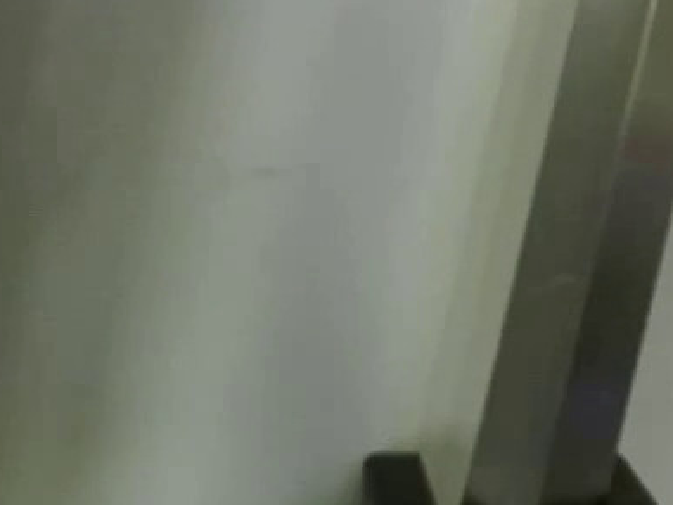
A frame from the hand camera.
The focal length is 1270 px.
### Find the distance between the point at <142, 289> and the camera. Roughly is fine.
roughly 16 cm

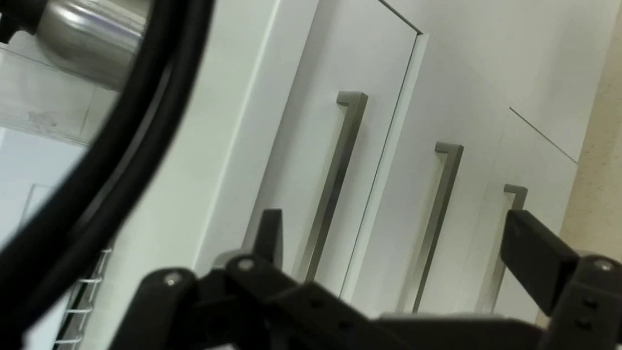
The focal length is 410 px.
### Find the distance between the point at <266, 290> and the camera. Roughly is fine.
roughly 10 cm

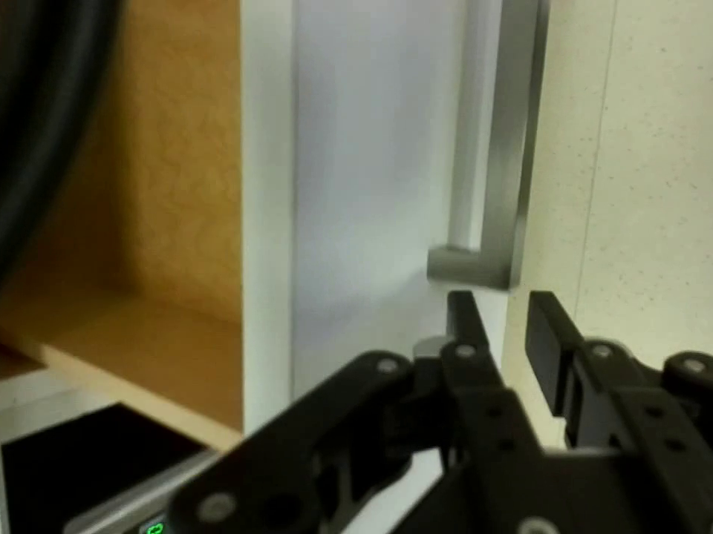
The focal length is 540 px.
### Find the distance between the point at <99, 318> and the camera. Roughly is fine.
roughly 36 cm

